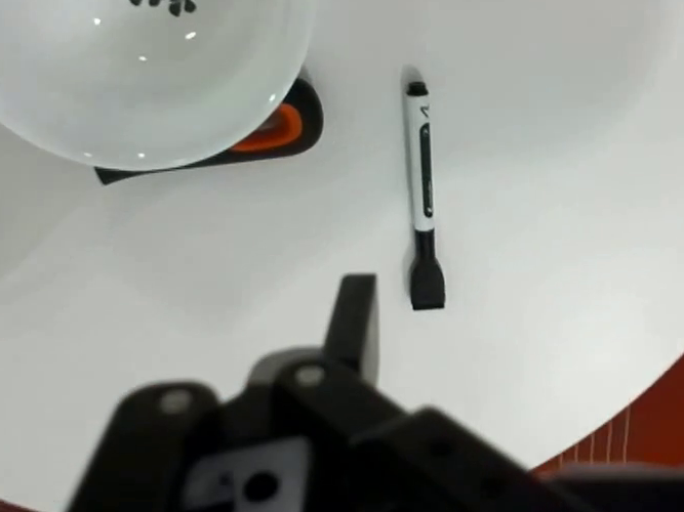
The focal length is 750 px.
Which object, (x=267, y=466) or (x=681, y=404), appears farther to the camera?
(x=681, y=404)

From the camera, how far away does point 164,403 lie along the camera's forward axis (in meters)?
0.11

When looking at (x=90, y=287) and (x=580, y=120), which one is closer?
(x=580, y=120)

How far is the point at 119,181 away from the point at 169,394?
0.30 m

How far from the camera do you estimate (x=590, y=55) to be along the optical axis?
0.35m

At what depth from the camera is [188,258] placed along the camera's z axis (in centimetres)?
41.2

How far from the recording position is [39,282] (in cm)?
42.0

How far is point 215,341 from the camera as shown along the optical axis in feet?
1.43

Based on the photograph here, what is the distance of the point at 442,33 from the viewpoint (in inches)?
13.79

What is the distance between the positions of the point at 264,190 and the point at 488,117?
0.12 meters

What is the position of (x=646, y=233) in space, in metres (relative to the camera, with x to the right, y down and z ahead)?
(0.166, -0.012, 0.395)

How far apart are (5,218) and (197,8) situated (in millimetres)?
149

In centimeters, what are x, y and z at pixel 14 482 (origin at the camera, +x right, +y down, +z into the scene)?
(-19.1, 13.4, 48.2)

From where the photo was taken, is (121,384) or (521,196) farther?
(121,384)

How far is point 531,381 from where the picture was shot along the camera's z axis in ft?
1.46

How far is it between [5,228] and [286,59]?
0.612 feet

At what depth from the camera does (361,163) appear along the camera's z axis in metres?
0.38

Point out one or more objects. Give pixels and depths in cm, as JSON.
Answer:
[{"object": "marker", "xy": [423, 184], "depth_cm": 37.9}]
